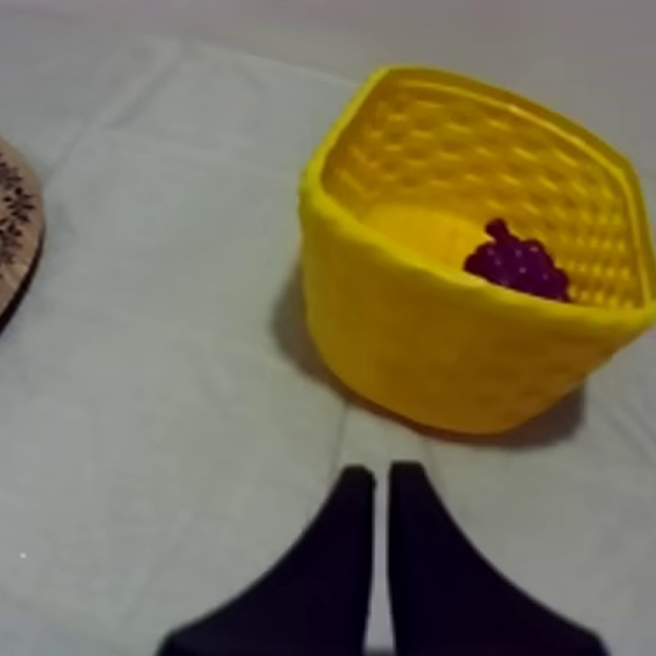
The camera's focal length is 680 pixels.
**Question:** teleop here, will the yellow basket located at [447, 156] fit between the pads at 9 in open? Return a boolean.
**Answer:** true

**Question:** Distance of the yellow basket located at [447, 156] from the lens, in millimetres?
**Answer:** Estimated at 455 mm.

